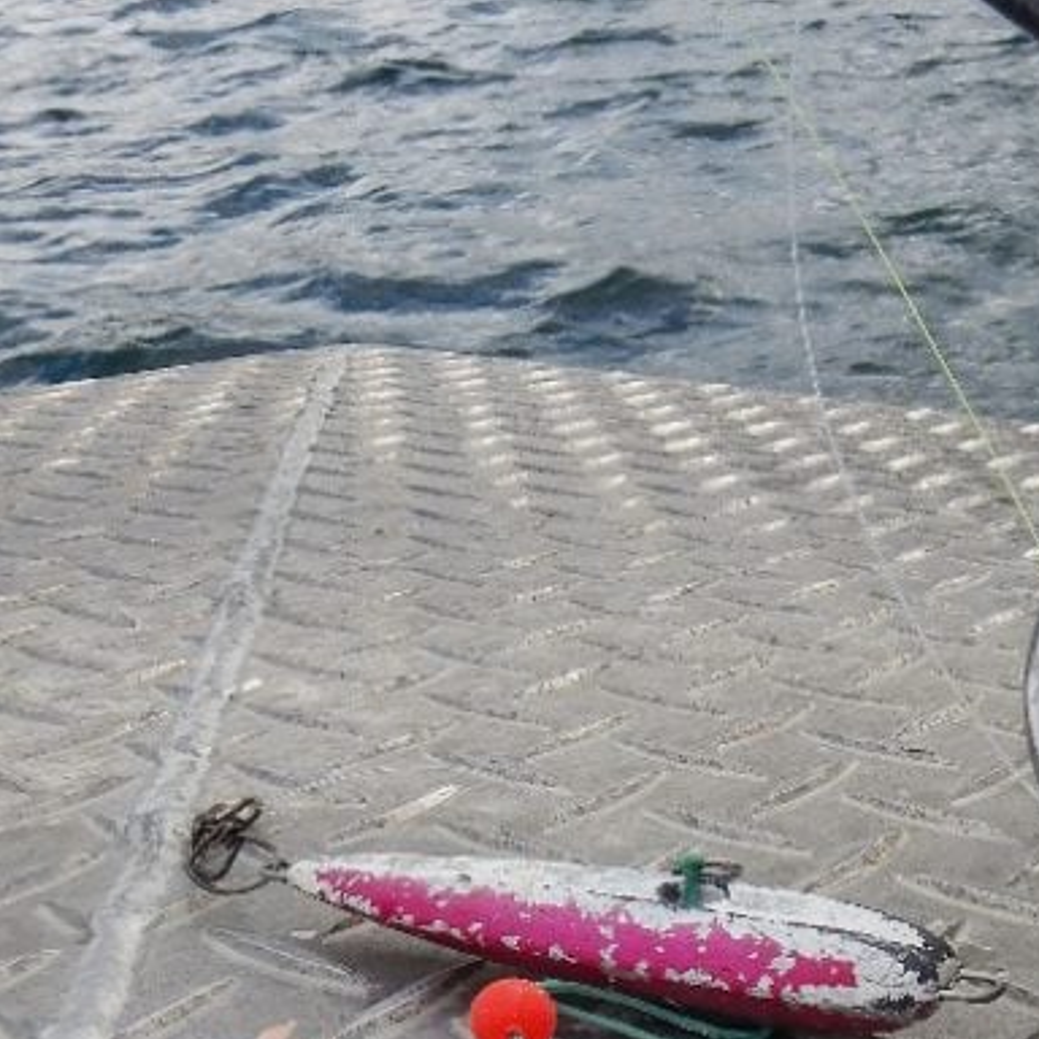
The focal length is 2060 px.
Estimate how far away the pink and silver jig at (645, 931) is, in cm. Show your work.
Endpoints: (198, 819), (987, 1002)
Actual size ≈ 13.6 cm
Apparent size = √((987 - 198)² + (1002 - 819)²) = 810 px
Depth = focal length · actual size / apparent size = 2060 · 13.6 / 810 = 34.6 cm
